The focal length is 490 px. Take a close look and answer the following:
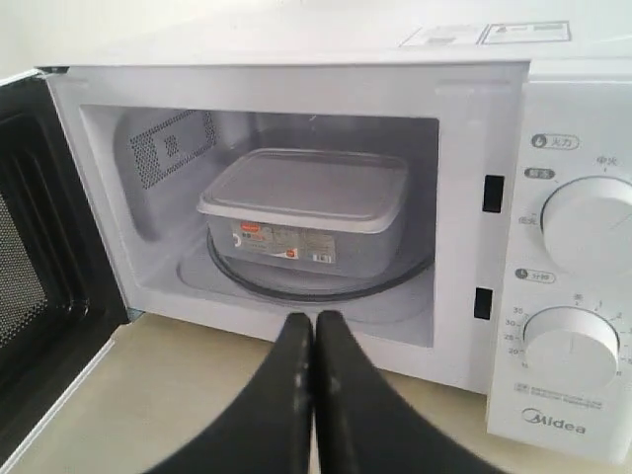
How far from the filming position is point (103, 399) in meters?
0.422

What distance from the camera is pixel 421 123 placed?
30.3cm

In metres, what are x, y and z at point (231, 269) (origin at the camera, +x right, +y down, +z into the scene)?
(-0.078, 0.050, 0.459)

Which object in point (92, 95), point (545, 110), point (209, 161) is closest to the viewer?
point (545, 110)

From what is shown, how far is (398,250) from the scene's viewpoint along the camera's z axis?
1.451ft

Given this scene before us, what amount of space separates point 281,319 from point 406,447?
1.156 feet

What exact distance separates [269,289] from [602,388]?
0.842ft

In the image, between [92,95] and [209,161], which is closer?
[92,95]

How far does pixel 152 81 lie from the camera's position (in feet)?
1.108

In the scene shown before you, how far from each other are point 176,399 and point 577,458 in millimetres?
306

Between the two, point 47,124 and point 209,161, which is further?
point 209,161

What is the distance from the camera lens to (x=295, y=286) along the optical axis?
0.428m

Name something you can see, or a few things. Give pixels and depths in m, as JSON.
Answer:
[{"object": "container", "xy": [306, 202], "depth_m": 0.417}]

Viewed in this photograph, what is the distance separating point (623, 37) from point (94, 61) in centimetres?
33.9

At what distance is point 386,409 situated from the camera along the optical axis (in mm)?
76

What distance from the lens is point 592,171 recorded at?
223 millimetres

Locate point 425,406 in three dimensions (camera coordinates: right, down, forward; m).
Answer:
(0.087, 0.150, 0.386)

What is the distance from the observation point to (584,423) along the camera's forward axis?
0.296m
